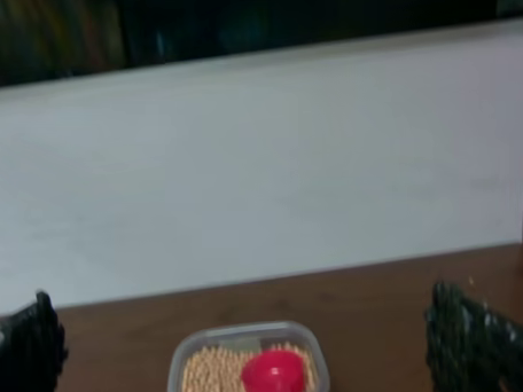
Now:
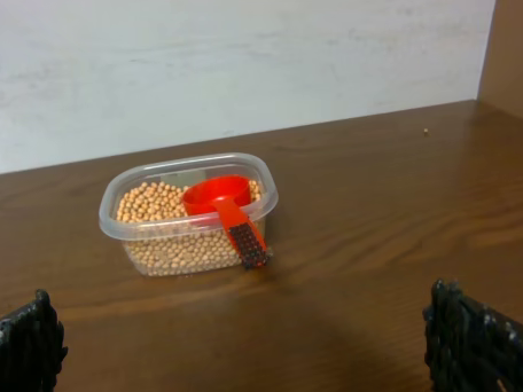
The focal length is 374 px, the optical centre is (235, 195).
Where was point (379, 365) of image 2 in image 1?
out of view
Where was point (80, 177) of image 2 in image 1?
[140, 314]
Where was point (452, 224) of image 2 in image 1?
out of view
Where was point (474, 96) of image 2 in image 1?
[519, 239]
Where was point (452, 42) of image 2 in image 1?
[489, 192]
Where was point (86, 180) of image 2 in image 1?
[144, 322]
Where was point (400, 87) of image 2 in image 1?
[441, 231]
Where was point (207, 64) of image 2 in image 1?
[258, 214]
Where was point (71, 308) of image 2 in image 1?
out of view
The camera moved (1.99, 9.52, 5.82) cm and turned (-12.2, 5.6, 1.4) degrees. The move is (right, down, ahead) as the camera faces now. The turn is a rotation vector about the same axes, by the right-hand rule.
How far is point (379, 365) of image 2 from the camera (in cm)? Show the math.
Same point in image 1: out of view, so can't triangulate
Depth ~ 25.4 cm
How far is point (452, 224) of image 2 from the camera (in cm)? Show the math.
Same point in image 1: out of view, so can't triangulate
Depth ~ 37.3 cm
